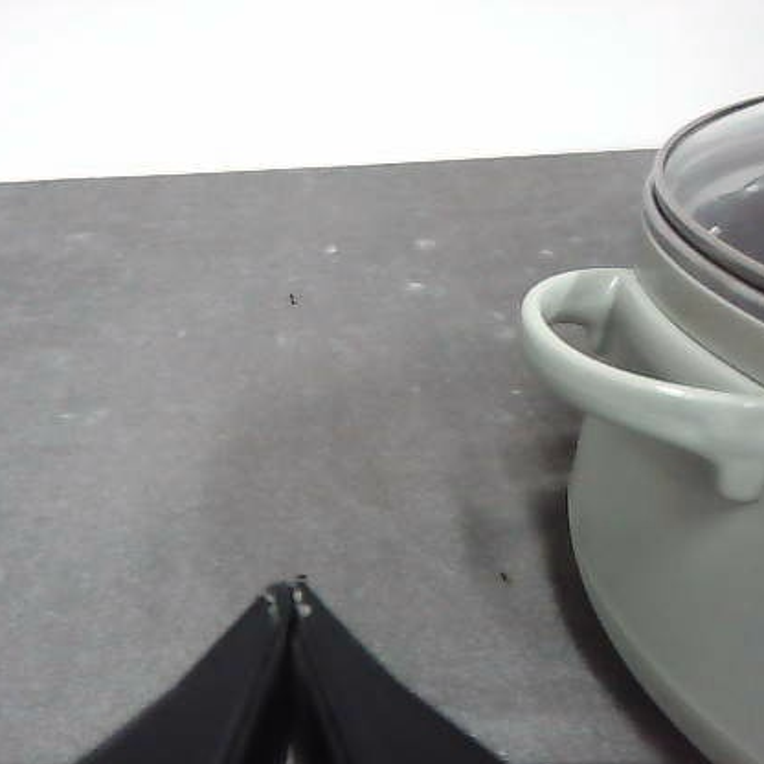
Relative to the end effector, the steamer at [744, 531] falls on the right.
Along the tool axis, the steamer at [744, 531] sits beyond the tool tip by 5.0 centimeters.
